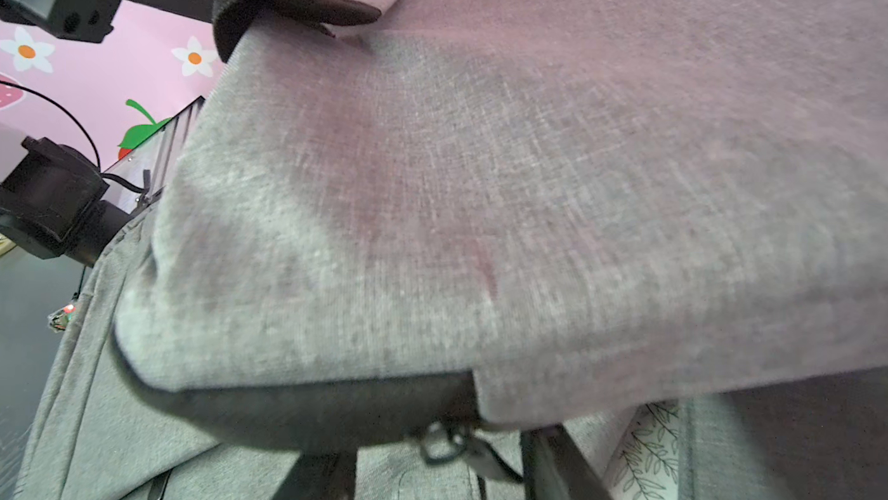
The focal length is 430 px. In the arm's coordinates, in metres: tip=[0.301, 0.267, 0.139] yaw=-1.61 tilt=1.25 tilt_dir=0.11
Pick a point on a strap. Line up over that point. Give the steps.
Strap: at (240, 0)
Where the gripper would land: (436, 434)
Gap right in the picture ~ -0.041 m
Gap up in the picture ~ 0.112 m
Picture right, in the arm's axes = (cos(yaw), sin(yaw)) = (cos(-1.61), sin(-1.61)) = (-0.039, -0.999)
Picture up, in the arm's axes = (-sin(yaw), cos(yaw)) = (0.999, -0.039)
Move = gap right * picture right + gap up * picture up = -0.041 * (-0.039, -0.999) + 0.112 * (0.999, -0.039) = (0.113, 0.037) m
Target = tip + move = (0.301, 0.267) + (0.113, 0.037) = (0.414, 0.304) m
Length of the move = sqrt(0.113**2 + 0.037**2) = 0.119 m
Lined up before moving (within 0.02 m)? 0.119 >= 0.02, so no
